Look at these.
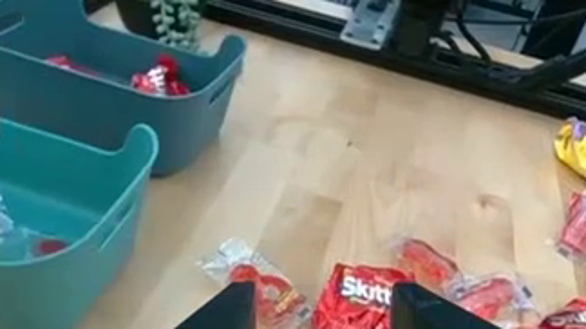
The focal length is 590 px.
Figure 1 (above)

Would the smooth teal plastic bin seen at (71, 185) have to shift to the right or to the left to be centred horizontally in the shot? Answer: right
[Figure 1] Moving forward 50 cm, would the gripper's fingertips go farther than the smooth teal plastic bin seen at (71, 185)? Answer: yep
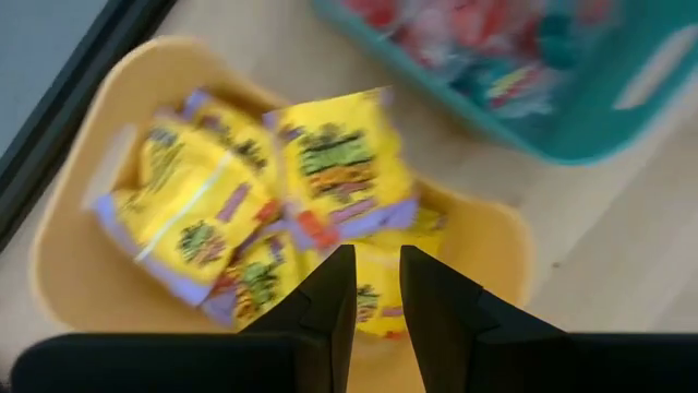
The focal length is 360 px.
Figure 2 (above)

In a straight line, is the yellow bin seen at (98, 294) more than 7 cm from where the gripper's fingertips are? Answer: yep
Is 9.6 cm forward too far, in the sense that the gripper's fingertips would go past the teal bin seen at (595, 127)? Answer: yep
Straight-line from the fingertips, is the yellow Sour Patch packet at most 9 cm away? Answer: nope
